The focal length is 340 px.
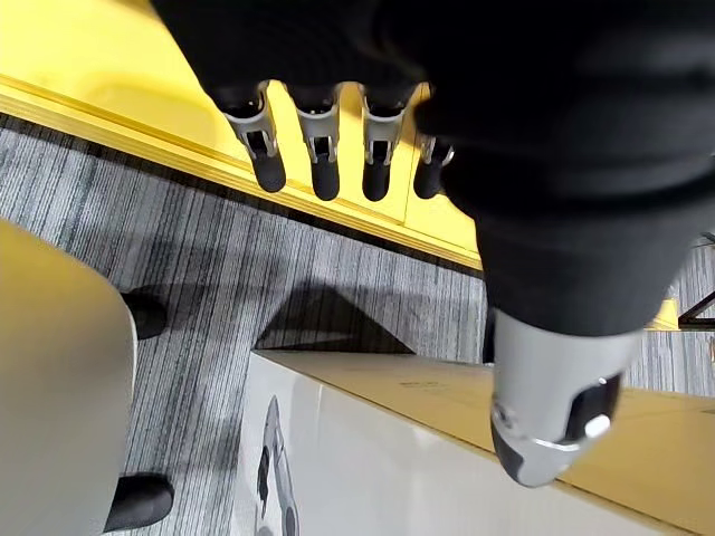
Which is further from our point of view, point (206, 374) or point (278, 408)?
point (206, 374)

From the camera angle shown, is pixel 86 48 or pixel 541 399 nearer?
pixel 541 399

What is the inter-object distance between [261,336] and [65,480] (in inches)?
17.71

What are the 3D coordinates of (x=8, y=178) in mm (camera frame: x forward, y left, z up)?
(443, 475, 131)

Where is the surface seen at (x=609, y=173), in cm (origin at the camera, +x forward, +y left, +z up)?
(4.8, -3.4, 1.5)

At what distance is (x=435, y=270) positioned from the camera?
0.737m

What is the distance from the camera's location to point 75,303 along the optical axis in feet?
0.468

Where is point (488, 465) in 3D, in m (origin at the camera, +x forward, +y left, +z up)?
(0.150, -0.055, -0.084)

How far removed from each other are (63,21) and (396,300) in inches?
23.03

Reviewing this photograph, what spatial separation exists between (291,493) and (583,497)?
0.948 feet

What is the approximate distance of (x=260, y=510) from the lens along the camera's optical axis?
40.8 cm

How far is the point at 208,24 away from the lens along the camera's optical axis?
7.0 centimetres

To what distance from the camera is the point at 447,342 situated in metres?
0.730

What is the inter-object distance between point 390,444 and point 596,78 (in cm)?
20.8

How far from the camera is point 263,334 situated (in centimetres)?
56.3

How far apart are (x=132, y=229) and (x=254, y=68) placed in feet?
1.730

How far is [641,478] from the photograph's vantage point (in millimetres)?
130

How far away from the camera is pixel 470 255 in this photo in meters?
0.525

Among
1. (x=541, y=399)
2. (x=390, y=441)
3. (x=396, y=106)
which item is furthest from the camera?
(x=390, y=441)

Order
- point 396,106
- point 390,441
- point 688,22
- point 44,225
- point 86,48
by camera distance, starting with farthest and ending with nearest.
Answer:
point 44,225
point 86,48
point 390,441
point 396,106
point 688,22

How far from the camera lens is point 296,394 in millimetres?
344

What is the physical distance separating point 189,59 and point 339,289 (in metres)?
0.554

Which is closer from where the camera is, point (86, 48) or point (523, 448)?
point (523, 448)
